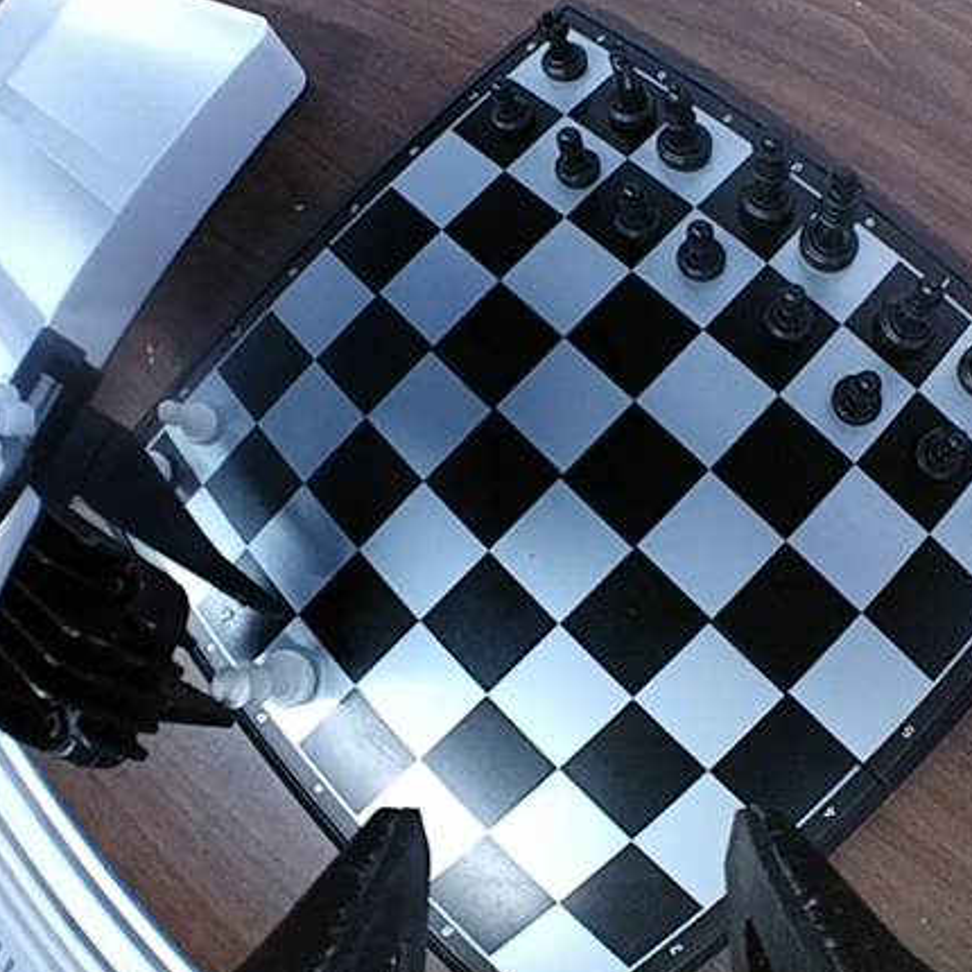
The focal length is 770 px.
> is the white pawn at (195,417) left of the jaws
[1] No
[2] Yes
[2] Yes
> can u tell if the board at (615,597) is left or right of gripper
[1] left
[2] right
[2] right
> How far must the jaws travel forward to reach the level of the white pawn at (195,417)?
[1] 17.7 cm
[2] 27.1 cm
[1] 17.7 cm
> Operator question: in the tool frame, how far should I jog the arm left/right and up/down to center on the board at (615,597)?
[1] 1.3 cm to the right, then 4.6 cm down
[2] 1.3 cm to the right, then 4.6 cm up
[1] 1.3 cm to the right, then 4.6 cm down
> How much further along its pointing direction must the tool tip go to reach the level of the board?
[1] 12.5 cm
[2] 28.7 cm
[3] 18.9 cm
[1] 12.5 cm
